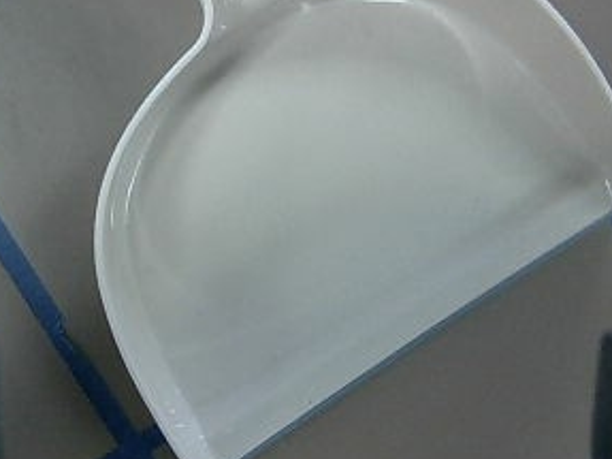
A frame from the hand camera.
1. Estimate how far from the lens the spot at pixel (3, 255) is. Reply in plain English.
The depth of the spot at pixel (3, 255) is 407mm.
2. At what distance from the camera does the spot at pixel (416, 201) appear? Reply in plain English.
Looking through the camera, the spot at pixel (416, 201) is about 437mm away.
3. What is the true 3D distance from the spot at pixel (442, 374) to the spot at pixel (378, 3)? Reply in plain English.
distance from the spot at pixel (442, 374) to the spot at pixel (378, 3) is roughly 165mm
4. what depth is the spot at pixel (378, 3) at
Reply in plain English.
The distance between the lens and the spot at pixel (378, 3) is 420mm.
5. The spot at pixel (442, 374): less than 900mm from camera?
Yes.
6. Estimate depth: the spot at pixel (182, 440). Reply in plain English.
In camera coordinates, the spot at pixel (182, 440) has a depth of 416mm.
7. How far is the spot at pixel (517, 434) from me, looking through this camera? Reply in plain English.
The distance from the camera to the spot at pixel (517, 434) is 457mm.
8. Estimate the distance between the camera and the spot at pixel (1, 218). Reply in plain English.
Seen from the camera, the spot at pixel (1, 218) lies at a depth of 408mm.
